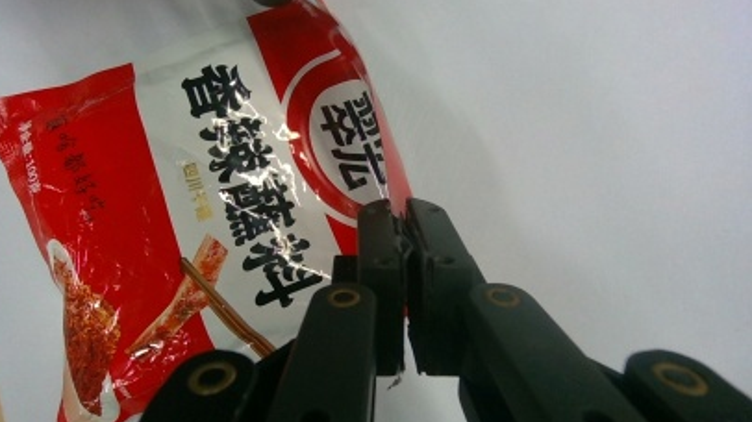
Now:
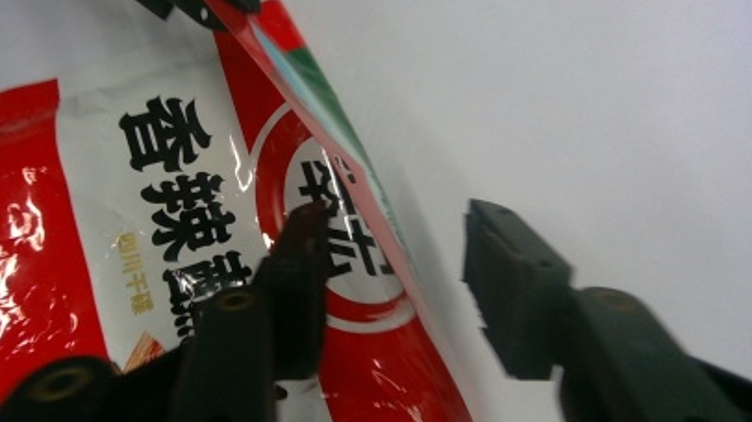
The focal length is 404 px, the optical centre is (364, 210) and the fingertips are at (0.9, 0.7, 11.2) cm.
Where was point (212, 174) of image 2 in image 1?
[252, 119]
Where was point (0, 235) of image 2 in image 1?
[97, 171]
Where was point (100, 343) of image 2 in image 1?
[174, 242]
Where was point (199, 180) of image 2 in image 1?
[243, 123]
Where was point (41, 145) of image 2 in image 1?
[125, 106]
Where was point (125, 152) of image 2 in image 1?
[186, 105]
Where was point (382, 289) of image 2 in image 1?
[391, 194]
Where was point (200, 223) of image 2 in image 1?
[246, 154]
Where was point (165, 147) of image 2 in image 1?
[216, 100]
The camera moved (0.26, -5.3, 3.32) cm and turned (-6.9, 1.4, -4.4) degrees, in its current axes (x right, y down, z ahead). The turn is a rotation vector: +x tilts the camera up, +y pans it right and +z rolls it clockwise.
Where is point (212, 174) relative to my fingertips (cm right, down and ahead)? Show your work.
Match in image 1: (252, 119)
Lens distortion: small
Without the rotation = (252, 119) rotated by (6.9, -1.4, 4.4) degrees = (247, 56)
Disparity in y = 56 - 174 = -118 px
Pixels from centre = 56 - 210 = -154 px
Depth = (focal length · move down - pixels from centre · move ahead) / disparity = (404 · (-5.3) - (-154) · 3.32) / (-118) = (-2141.2 - (-511.28)) / (-118) = -1629.92 / (-118) = 13.8 cm
Right of the camera = (x - centre x) · depth / focal length = (212 - 364) · 13.8 / 404 = -5.2 cm
Down from the camera = (y - centre y) · depth / focal length = (174 - 210) · 13.8 / 404 = -1.2 cm
From the fingertips = (right, down, depth) - fingertips = (-5.2, -1.2, 13.8) - (0.9, 0.7, 11.2) = (-6.1, -1.9, 2.6) cm
Between the fingers? no
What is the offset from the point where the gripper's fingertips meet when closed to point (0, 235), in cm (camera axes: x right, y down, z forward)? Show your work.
Match in image 1: (97, 171)
Lens distortion: small
Without the rotation = (97, 171) rotated by (6.9, -1.4, 4.4) degrees = (82, 98)
Disparity in y = 98 - 235 = -137 px
Pixels from centre = 98 - 210 = -112 px
Depth = (focal length · move down - pixels from centre · move ahead) / disparity = (404 · (-5.3) - (-112) · 3.32) / (-137) = (-2141.2 - (-371.84)) / (-137) = -1769.36 / (-137) = 12.9 cm
Right of the camera = (x - centre x) · depth / focal length = (0 - 364) · 12.9 / 404 = -11.6 cm
Down from the camera = (y - centre y) · depth / focal length = (235 - 210) · 12.9 / 404 = 0.8 cm
From the fingertips = (right, down, depth) - fingertips = (-11.6, 0.8, 12.9) - (0.9, 0.7, 11.2) = (-12.5, 0.1, 1.7) cm
Between the fingers? no
